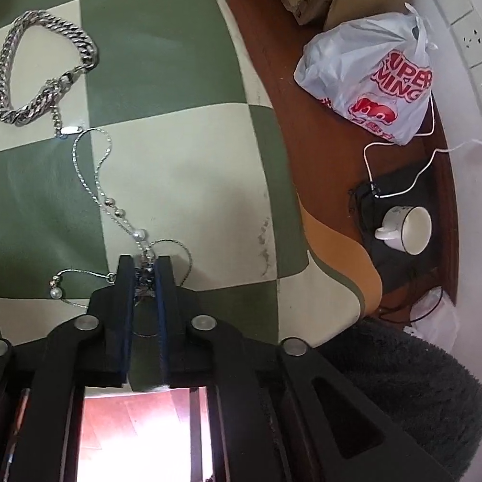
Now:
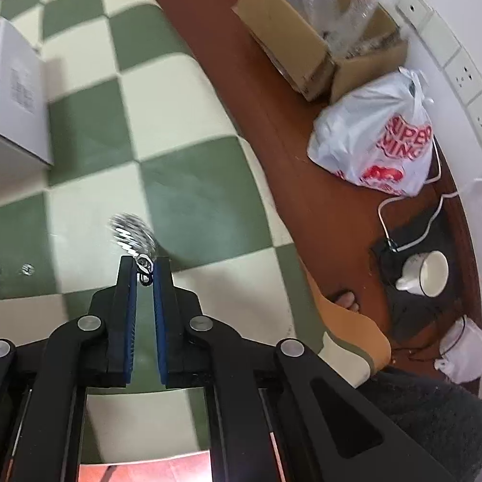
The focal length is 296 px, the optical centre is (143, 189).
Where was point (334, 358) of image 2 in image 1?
[320, 285]
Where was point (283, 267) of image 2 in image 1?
[260, 133]
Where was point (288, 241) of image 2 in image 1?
[268, 103]
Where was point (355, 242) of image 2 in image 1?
[336, 178]
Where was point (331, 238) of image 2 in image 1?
[310, 169]
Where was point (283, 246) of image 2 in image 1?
[261, 107]
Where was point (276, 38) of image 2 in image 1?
out of view
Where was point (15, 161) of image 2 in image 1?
out of view
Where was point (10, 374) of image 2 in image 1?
on the gripper
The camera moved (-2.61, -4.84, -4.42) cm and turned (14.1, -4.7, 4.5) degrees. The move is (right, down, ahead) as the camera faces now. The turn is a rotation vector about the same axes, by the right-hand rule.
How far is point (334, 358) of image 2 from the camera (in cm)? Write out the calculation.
Same point in image 1: (320, 285)
Lens distortion: too large to triangulate
Depth ≈ 15.8 cm
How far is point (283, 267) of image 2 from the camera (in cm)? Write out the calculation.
Same point in image 1: (260, 133)
Lens distortion: too large to triangulate
Depth ≈ 16.7 cm
